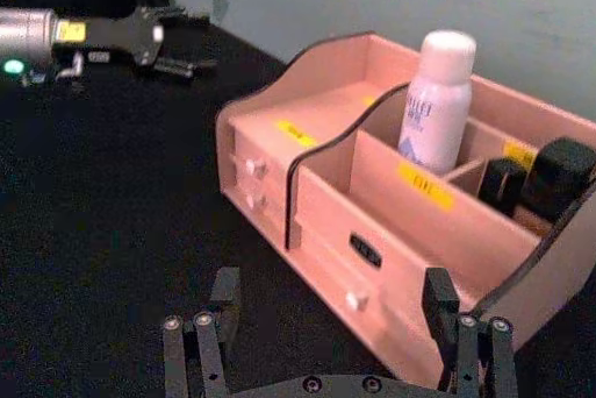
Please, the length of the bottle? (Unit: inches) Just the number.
4

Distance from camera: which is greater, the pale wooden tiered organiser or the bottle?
pale wooden tiered organiser

